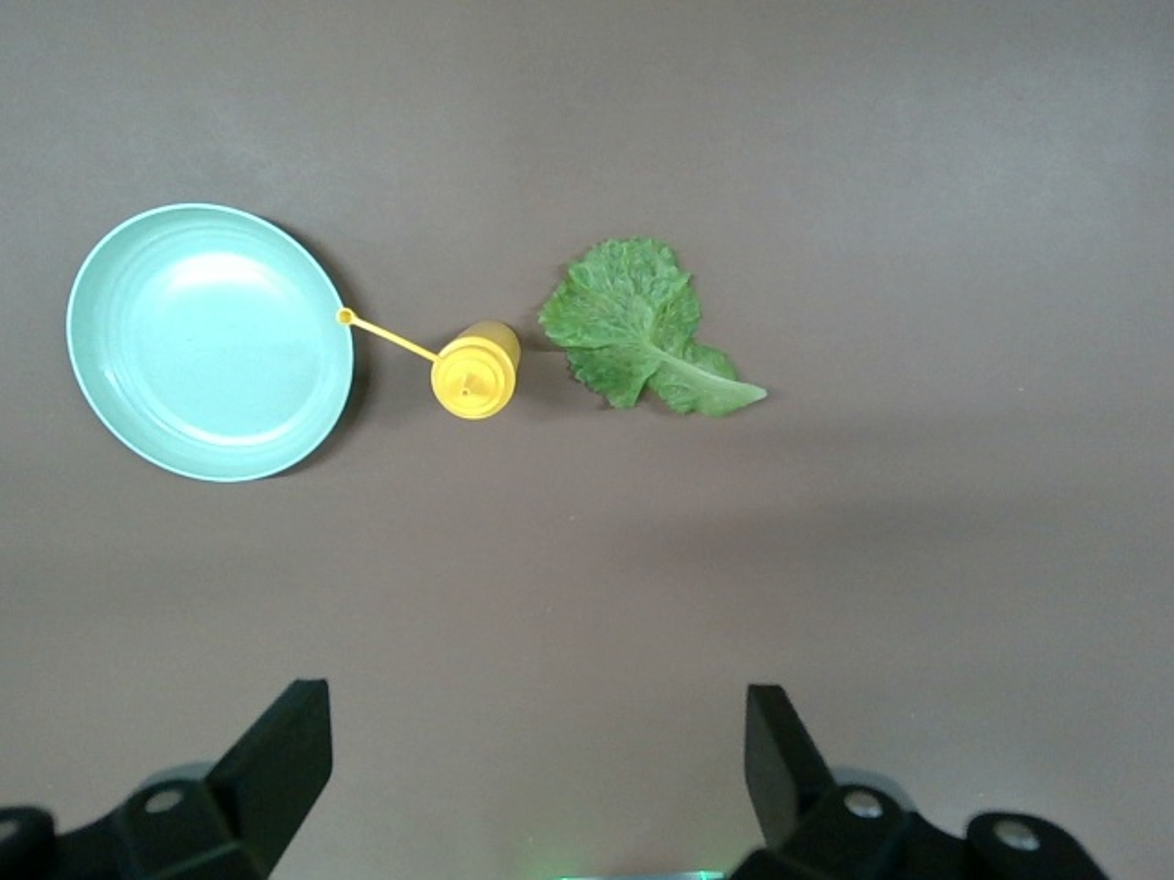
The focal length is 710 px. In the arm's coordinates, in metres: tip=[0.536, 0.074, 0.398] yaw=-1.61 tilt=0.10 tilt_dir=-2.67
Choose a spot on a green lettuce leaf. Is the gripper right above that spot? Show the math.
Green lettuce leaf: pixel (626, 310)
Going straight down, the gripper lands at: (547, 417)
Gap right in the picture ≈ 0.060 m
Gap up in the picture ≈ 0.081 m
Picture right, in the arm's axes = (cos(yaw), sin(yaw)) = (cos(-1.61), sin(-1.61)) = (-0.039, -0.999)
Picture up, in the arm's axes = (-sin(yaw), cos(yaw)) = (0.999, -0.039)
Move = gap right × picture right + gap up × picture up = 0.060 × (-0.039, -0.999) + 0.081 × (0.999, -0.039) = (0.079, -0.063) m
Target = tip + move = (0.536, 0.074) + (0.079, -0.063) = (0.615, 0.011) m
Length of the move = √(0.079² + (-0.063)²) = 0.101 m
Lined up (within 0.02 m)? 0.101 ≥ 0.02, so no
